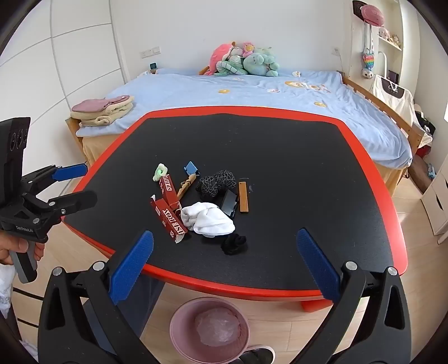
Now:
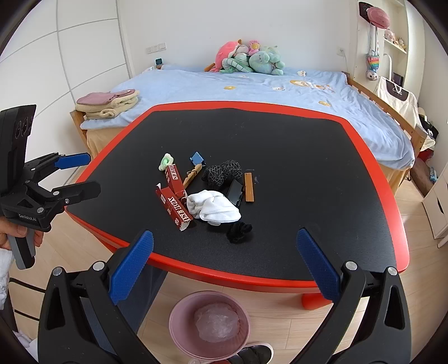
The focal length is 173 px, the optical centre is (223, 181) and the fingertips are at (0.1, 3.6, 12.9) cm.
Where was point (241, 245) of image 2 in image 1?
[236, 256]
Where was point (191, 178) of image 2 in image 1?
[185, 189]
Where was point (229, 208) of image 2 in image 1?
[223, 220]
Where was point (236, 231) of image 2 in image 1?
[230, 243]
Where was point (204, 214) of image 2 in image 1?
[198, 228]
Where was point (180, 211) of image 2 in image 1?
[175, 223]
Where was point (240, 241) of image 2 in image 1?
[235, 253]
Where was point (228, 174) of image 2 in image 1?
[221, 185]
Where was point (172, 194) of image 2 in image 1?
[166, 206]
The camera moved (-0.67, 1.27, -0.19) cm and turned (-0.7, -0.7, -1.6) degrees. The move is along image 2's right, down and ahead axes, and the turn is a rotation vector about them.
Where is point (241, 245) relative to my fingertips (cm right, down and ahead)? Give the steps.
Match in image 1: (236, 256)
Lens distortion: small
Corrected for the turn = (236, 256) rotated by (0.7, 0.7, 1.6) degrees = (236, 254)
Disparity in y = 254 - 245 = 9 px, too small to triangulate
Depth by eye ~ 20.8 cm
Right of the camera ~ 2.2 cm
Down from the camera ~ 8.0 cm
Offset = (right, down, depth) - fingertips = (2.2, 8.0, 20.8) - (0.1, 3.6, 12.9) = (2.1, 4.4, 7.9) cm
If I closed now, would that point be between the fingertips? no
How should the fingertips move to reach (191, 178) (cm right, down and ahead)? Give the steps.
Match in image 1: (185, 189)
Lens distortion: small
Corrected for the turn = (185, 189) rotated by (0.7, 0.7, 1.6) degrees = (187, 186)
Disparity in y = 186 - 178 = 8 px, too small to triangulate
Depth by eye ~ 28.7 cm
Right of the camera ~ -5.5 cm
Down from the camera ~ -0.6 cm
Offset = (right, down, depth) - fingertips = (-5.5, -0.6, 28.7) - (0.1, 3.6, 12.9) = (-5.6, -4.2, 15.8) cm
If I closed now, would that point be between the fingertips? no
